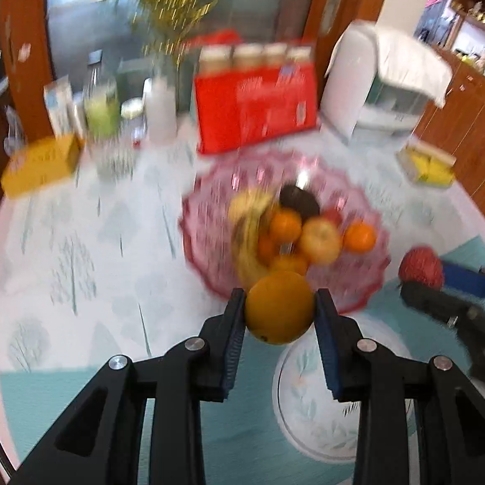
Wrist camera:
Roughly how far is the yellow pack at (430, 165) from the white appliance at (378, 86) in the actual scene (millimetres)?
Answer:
approximately 219mm
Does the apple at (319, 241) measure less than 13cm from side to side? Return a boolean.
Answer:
true
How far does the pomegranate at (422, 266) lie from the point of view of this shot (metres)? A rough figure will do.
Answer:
approximately 0.14m
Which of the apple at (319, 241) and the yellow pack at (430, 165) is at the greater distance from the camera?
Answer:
the yellow pack
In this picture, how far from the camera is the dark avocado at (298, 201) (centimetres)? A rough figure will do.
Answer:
approximately 34cm
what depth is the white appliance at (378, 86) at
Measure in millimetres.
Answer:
approximately 445mm
